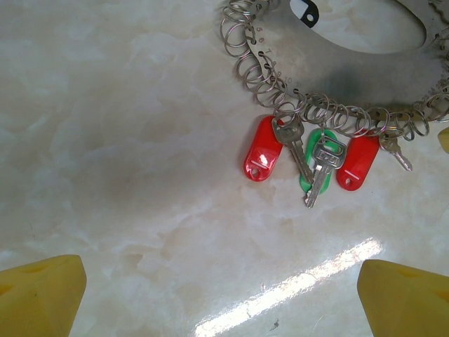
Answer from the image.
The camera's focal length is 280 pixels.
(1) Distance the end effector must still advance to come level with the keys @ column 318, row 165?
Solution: The keys @ column 318, row 165: 0.11 m.
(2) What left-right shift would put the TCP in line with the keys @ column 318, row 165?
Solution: Around 0.07 m to the right.
